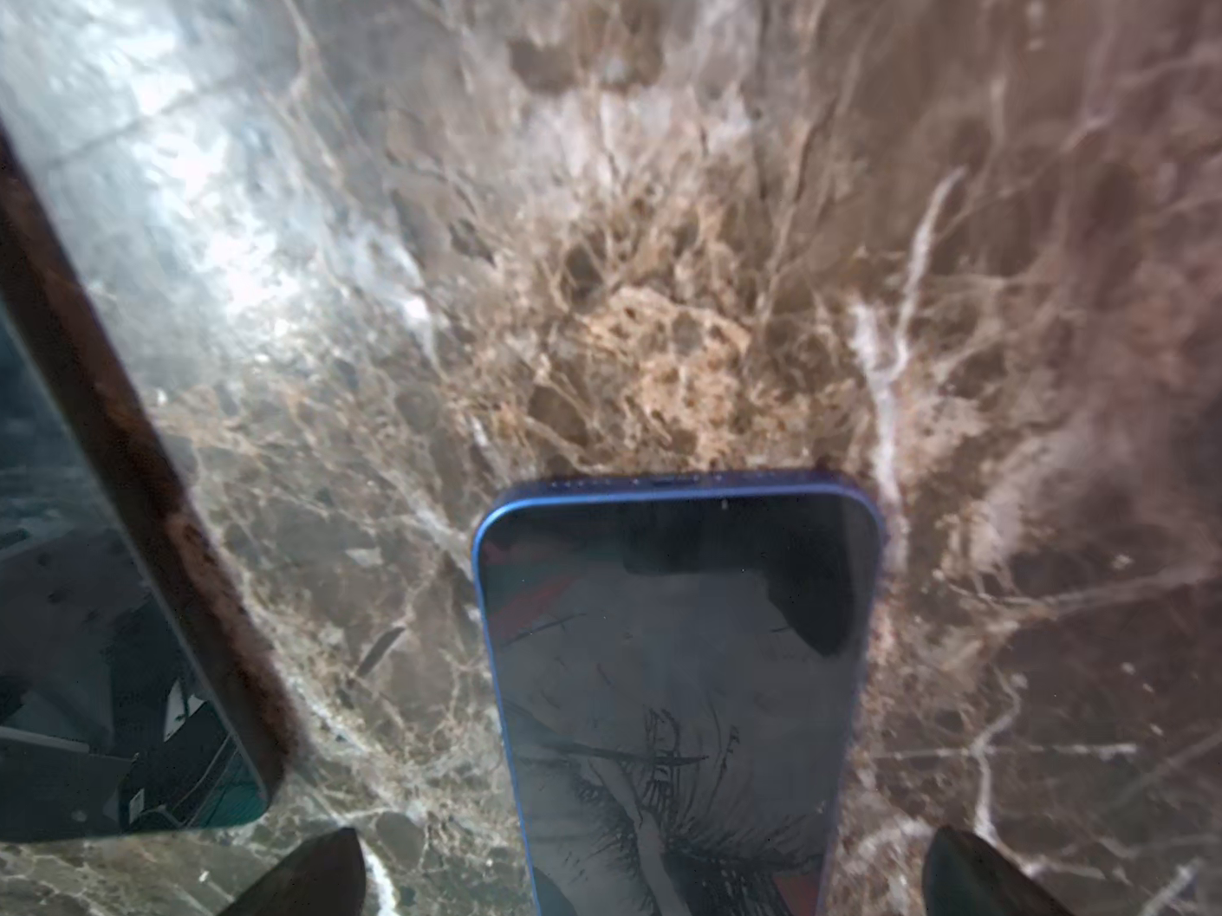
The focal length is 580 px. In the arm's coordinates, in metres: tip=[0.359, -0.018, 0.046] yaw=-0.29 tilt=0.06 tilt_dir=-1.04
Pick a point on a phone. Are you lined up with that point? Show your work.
Phone: pixel (674, 597)
Spot straight below the gripper: (633, 713)
Gap right in the picture ≈ 0.007 m
Gap up in the picture ≈ 0.028 m
Picture right, in the arm's axes = (cos(yaw), sin(yaw)) = (cos(-0.29), sin(-0.29)) = (0.958, -0.286)
Picture up, in the arm's axes = (-sin(yaw), cos(yaw)) = (0.286, 0.958)
Move = gap right · picture right + gap up · picture up = 0.007 · (0.958, -0.286) + 0.028 · (0.286, 0.958) = (0.015, 0.025) m
Target = tip + move = (0.359, -0.018) + (0.015, 0.025) = (0.374, 0.007) m
Distance to move = √(0.015² + 0.025²) = 0.029 m
Lined up (within 0.02 m)? 0.029 ≥ 0.02, so no
